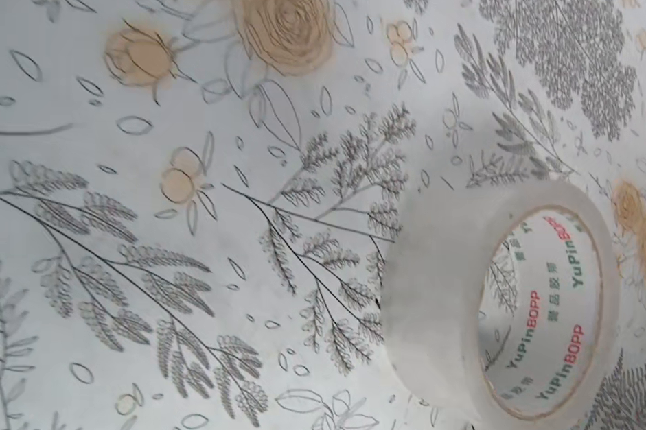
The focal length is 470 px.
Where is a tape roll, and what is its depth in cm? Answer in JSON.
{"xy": [500, 350], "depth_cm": 23.4}
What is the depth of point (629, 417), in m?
0.302
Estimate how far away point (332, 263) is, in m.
0.184
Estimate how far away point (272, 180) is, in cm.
16.9
